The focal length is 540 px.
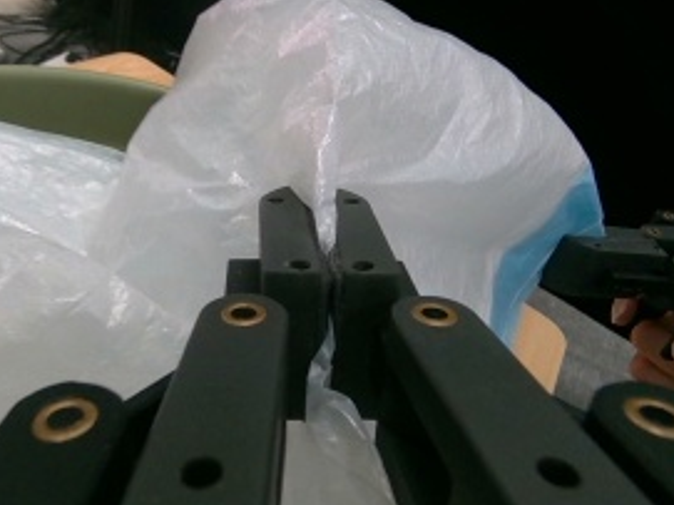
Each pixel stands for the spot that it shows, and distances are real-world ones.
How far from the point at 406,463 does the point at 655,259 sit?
7.27 inches

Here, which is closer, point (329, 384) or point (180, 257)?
point (329, 384)

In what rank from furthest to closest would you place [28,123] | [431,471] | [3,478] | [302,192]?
[28,123], [302,192], [431,471], [3,478]

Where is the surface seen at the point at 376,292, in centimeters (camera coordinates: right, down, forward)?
(0.6, 0.6, 8.9)

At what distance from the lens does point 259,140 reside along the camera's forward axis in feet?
0.486

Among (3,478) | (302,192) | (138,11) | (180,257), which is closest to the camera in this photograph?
(3,478)

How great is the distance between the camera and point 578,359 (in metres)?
0.610

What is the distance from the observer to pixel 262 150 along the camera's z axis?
0.147m

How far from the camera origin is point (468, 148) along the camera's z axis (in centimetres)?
17.4

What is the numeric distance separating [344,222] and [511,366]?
47 millimetres

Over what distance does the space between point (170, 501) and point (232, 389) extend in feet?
0.054

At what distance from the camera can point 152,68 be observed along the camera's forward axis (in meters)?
0.642

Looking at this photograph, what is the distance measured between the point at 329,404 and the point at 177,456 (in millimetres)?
47

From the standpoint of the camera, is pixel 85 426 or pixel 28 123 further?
pixel 28 123

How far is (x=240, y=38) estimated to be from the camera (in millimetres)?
164

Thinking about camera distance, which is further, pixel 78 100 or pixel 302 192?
pixel 78 100

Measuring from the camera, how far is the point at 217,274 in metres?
0.150

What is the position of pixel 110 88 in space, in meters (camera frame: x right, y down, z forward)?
(-0.096, -0.070, 0.219)

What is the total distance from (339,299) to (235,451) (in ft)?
0.130

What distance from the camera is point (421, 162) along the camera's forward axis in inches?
6.44

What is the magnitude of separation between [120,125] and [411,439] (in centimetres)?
20.2

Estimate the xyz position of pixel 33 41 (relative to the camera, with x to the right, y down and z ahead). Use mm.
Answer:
(-1044, -730, 1740)

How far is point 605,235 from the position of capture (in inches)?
9.33
